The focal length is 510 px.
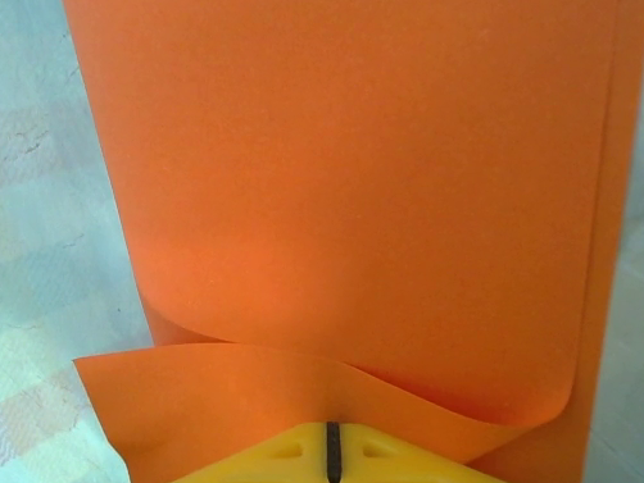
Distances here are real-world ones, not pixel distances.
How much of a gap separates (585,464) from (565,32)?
0.168 ft

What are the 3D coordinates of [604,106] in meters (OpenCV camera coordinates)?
(0.027, -0.013, 0.048)

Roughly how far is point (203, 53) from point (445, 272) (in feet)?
0.161

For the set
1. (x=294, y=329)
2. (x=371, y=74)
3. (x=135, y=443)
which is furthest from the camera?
(x=135, y=443)

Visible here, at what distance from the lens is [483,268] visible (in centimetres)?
6.1

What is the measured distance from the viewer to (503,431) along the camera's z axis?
67 mm

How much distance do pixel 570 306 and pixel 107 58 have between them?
0.086 metres

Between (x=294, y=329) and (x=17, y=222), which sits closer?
(x=294, y=329)

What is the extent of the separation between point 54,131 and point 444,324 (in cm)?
10.4

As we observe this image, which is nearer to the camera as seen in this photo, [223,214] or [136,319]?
[223,214]

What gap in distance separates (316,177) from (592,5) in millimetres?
39

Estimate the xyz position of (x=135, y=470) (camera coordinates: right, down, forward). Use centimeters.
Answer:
(-4.3, 5.3, 11.5)

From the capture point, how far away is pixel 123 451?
11.2cm

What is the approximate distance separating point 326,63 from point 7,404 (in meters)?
0.282

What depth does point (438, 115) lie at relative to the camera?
0.058m

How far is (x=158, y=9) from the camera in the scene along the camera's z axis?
0.081m

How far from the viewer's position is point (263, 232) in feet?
0.274

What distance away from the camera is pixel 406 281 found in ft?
0.227

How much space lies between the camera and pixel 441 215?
0.062 metres

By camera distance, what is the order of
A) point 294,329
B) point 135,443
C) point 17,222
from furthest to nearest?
point 17,222, point 135,443, point 294,329

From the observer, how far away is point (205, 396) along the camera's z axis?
0.335ft

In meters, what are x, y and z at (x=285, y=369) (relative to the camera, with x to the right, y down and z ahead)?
(-0.007, 0.023, 0.091)

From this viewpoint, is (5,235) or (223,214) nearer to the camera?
(223,214)
